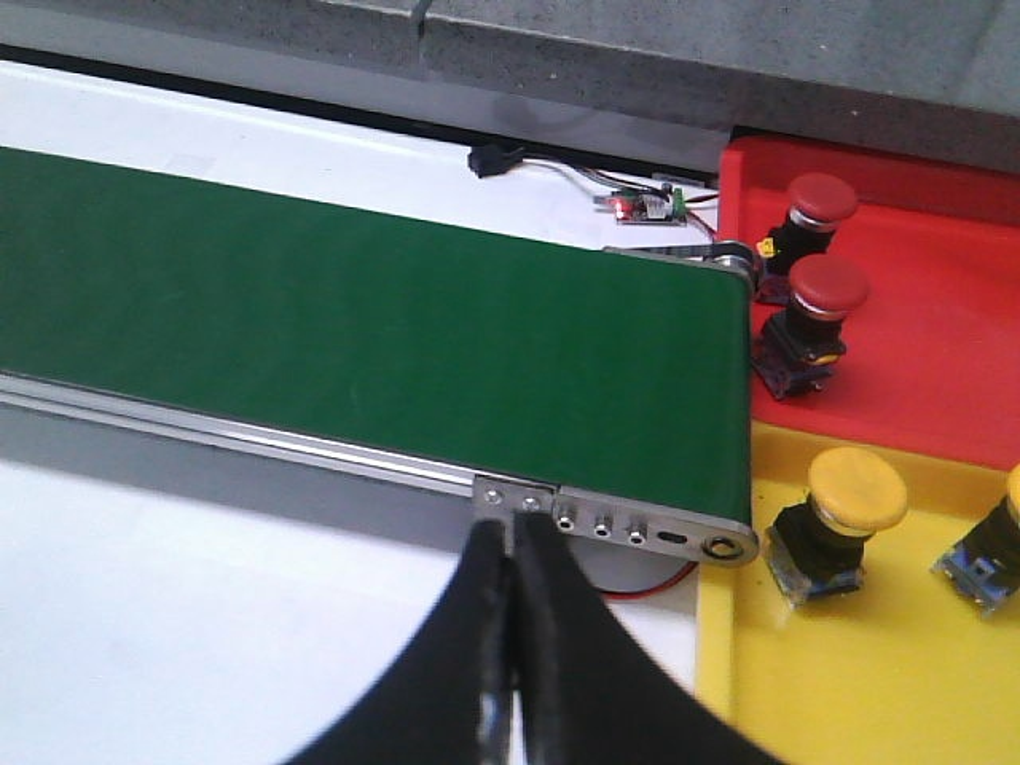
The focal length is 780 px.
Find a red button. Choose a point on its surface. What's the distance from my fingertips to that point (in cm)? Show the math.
Where the fingertips would meet: pixel (525, 579), depth ~ 11.7 cm
Red button: pixel (819, 195), depth ~ 42.8 cm
Ahead = object depth - fingertip depth = 42.8 - 11.7 = 31.1 cm
Right of the fingertips ~ 16.8 cm
Down from the fingertips ~ -12.3 cm
Straight-line distance = sqrt(ahead**2 + right**2 + down**2) = sqrt(31.1**2 + 16.8**2 + (-12.3)**2) = 37.4 cm
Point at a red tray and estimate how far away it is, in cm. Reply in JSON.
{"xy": [926, 383], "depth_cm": 44.1}
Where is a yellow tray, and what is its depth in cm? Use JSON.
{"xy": [883, 673], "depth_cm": 33.5}
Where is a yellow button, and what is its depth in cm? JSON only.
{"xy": [858, 490], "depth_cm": 30.6}
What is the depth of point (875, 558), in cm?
37.1
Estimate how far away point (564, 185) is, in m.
0.562
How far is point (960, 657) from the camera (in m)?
0.341
